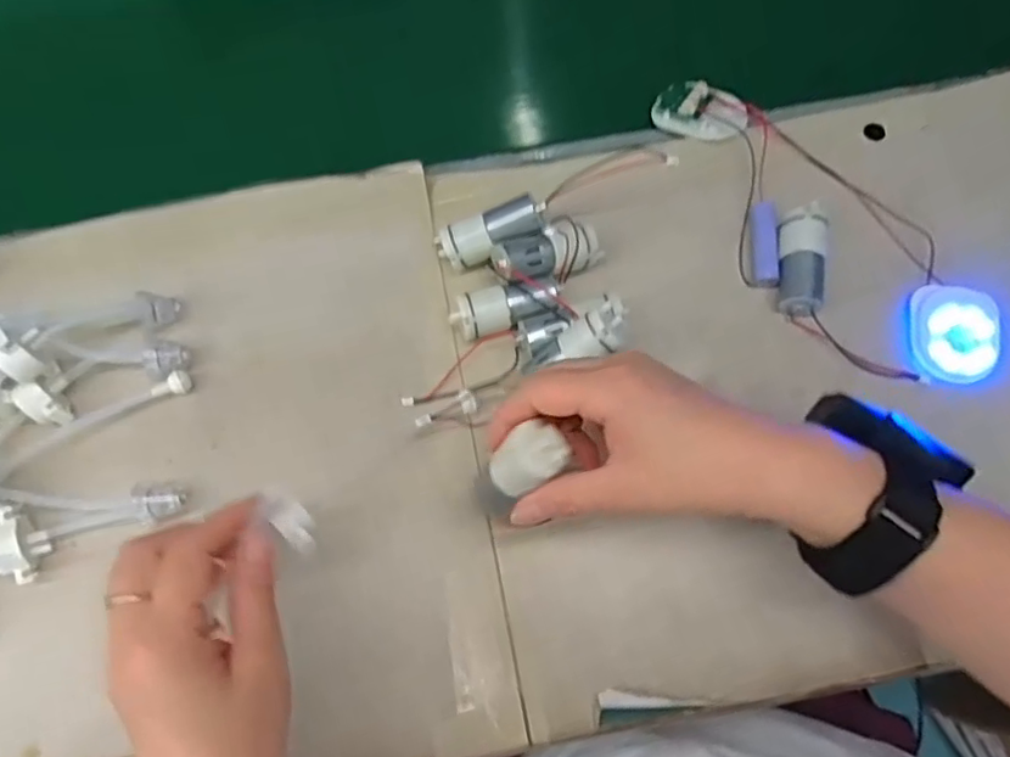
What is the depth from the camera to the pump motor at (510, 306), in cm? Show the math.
Opposite edges: (449, 322), (559, 288)
True span across the line of sight ≈ 6.6 cm
Span in the image = √((559 - 449)² + (322 - 288)²) = 115 px
Focal length ≈ 700 px
Distance from the camera = focal length × true span / span in the image = 700 × 6.6 / 115 = 40.2 cm
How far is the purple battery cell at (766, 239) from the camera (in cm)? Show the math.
Opposite edges: (763, 201), (765, 288)
True span across the line of sight ≈ 5.2 cm
Span in the image = √((765 - 763)² + (288 - 201)²) = 87 px
Distance from the camera = focal length × true span / span in the image = 700 × 5.2 / 87 = 41.8 cm
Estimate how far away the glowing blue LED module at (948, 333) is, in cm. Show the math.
Opposite edges: (952, 285), (952, 384)
True span across the line of sight ≈ 5.7 cm
Span in the image = 384 - 285 = 99 px
Distance from the camera = focal length × true span / span in the image = 700 × 5.7 / 99 = 40.3 cm
